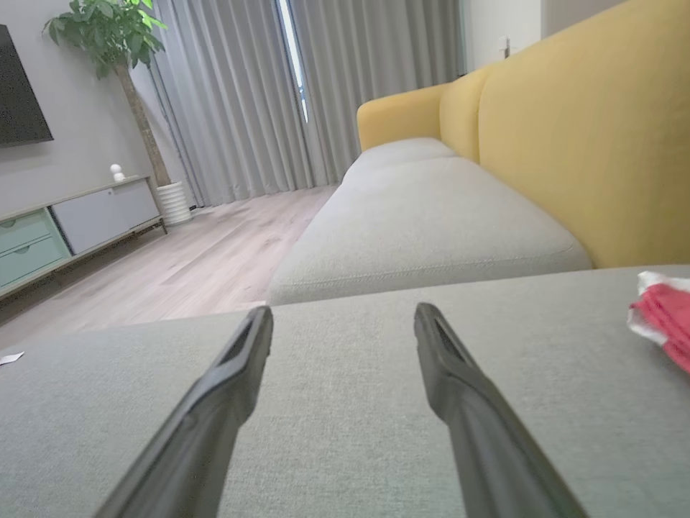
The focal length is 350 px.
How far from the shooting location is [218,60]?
3.48m

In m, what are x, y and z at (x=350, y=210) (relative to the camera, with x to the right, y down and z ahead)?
(0.013, -0.120, 0.901)

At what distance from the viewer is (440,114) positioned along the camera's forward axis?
8.110 ft

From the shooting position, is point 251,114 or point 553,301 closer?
point 553,301

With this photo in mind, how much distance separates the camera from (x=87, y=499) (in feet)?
0.70

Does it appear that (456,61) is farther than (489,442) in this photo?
Yes

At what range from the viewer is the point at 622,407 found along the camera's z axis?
0.21 meters

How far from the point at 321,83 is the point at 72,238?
2.48m

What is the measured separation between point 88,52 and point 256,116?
4.632 ft

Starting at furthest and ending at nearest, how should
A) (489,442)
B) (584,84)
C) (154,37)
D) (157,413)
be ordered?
(154,37) → (584,84) → (157,413) → (489,442)

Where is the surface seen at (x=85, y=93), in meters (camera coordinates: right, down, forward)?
(-2.049, -1.312, 2.803)

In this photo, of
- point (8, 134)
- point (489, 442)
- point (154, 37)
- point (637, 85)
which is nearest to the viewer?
point (489, 442)

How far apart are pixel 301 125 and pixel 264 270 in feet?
7.69

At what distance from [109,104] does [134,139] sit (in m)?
0.33

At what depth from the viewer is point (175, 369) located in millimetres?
340

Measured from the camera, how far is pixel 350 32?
3.27 m

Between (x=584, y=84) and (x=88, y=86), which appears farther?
(x=88, y=86)

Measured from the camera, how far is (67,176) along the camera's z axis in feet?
8.34

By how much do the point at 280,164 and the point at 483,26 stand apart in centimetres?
213.7

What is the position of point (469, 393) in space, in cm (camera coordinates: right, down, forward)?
(2.6, 2.8, 7.2)

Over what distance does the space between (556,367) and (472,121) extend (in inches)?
58.12

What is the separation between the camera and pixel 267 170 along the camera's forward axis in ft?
12.40

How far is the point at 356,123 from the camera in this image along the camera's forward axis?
11.544 feet
